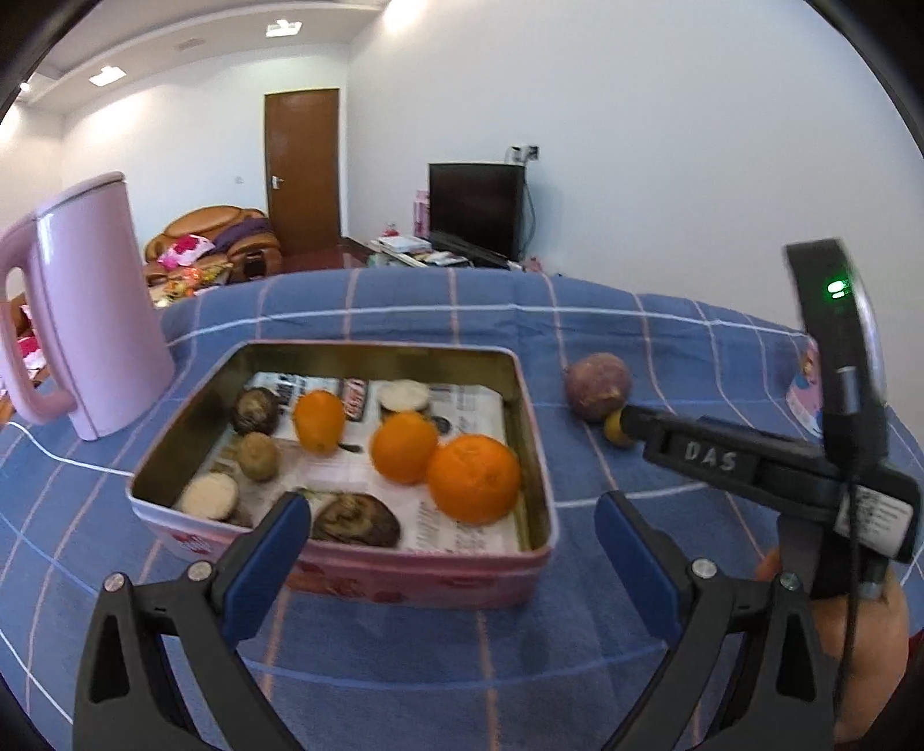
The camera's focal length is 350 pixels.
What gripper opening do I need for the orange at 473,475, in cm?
roughly 4.4 cm
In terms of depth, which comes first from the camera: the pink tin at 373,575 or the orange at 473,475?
the pink tin
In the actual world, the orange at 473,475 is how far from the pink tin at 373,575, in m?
roughly 0.063 m
